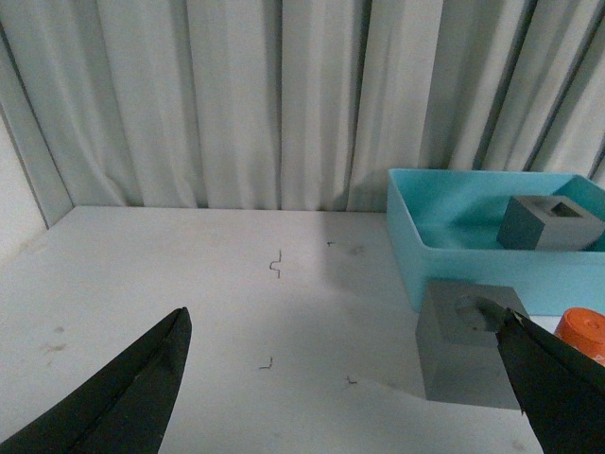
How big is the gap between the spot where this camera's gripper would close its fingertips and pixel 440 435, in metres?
0.31

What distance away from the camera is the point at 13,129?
0.56 m

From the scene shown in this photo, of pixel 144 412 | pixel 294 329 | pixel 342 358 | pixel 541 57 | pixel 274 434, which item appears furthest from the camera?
pixel 541 57

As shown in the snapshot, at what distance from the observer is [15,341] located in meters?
0.43

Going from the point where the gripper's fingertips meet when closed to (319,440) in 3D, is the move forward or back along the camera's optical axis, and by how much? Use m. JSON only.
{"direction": "forward", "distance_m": 0.233}

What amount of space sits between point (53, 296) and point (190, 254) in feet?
0.61

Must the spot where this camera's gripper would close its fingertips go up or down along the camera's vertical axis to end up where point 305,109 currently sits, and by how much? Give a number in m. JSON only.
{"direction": "up", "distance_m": 0.208}

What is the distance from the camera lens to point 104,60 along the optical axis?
0.55 metres

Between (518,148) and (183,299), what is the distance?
57.0 centimetres

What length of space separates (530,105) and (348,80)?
0.934ft

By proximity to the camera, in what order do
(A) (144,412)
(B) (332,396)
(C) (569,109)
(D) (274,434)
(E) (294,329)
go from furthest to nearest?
(C) (569,109) → (E) (294,329) → (B) (332,396) → (D) (274,434) → (A) (144,412)

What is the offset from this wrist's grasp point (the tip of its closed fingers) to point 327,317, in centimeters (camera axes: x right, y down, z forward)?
(2.2, 8.3, 36.5)

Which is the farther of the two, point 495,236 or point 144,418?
point 495,236

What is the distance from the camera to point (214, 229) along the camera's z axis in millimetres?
637

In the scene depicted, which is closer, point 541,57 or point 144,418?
point 144,418

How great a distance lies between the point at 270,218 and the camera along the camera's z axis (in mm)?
672

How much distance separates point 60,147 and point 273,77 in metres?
0.37

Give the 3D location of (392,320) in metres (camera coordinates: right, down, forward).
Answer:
(0.111, 0.107, 0.463)

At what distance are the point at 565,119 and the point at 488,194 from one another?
0.526ft

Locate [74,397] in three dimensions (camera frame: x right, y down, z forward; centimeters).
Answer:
(-4.1, 3.0, 6.8)

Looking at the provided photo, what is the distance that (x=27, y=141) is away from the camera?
0.58 metres

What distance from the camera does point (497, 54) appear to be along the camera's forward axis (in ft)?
1.78

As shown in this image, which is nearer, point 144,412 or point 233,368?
point 144,412

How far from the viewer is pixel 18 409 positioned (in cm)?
35.8

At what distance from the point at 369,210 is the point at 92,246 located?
0.47m

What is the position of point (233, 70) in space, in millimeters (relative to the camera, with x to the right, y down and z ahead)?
(-101, -236, 548)

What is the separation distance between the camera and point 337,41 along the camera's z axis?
53.2cm
